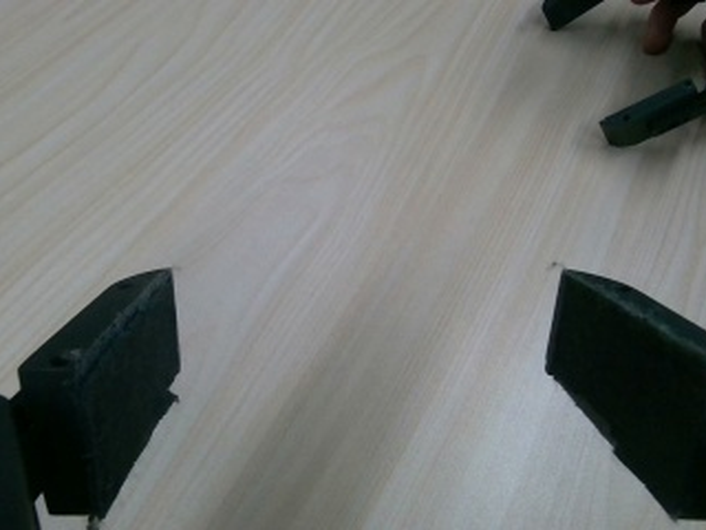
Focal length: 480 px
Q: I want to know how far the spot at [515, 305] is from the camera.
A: Maybe 0.214 m.
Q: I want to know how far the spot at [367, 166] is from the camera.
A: Maybe 0.240 m.
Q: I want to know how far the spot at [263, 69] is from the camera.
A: Maybe 0.263 m.
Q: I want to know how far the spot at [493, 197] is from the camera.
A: Maybe 0.240 m.
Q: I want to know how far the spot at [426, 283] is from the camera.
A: Maybe 0.214 m.
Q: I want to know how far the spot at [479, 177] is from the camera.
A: Maybe 0.245 m.
